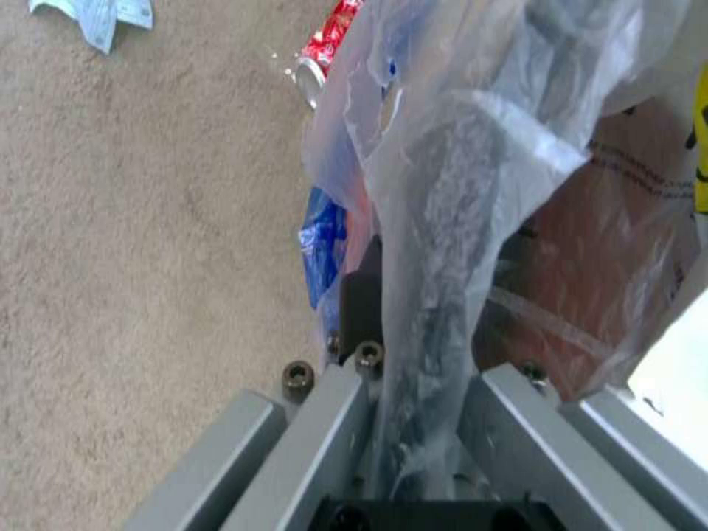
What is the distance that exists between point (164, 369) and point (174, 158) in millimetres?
168

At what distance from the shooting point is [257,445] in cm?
7.7

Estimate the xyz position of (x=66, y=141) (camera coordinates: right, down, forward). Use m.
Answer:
(-0.287, -0.094, 0.360)

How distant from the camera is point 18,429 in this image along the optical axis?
359mm

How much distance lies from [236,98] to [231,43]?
0.148 ft

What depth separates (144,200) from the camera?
0.374m

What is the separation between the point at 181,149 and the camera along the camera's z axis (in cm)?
38.1

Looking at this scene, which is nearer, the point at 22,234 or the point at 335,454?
the point at 335,454

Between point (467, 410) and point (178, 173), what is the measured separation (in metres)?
0.372

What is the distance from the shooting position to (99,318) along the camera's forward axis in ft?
1.209

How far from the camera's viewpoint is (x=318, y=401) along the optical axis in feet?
0.272

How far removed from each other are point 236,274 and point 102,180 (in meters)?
0.150

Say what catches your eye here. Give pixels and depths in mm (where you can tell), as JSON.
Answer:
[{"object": "light-blue cloth", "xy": [96, 19]}, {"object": "red soda can", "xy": [324, 45], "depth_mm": 380}]

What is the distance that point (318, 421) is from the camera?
0.255 ft

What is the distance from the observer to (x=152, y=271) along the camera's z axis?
0.378 m

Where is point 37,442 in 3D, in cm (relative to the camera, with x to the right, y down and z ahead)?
(-31.7, 13.4, 36.2)

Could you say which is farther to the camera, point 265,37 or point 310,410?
point 265,37
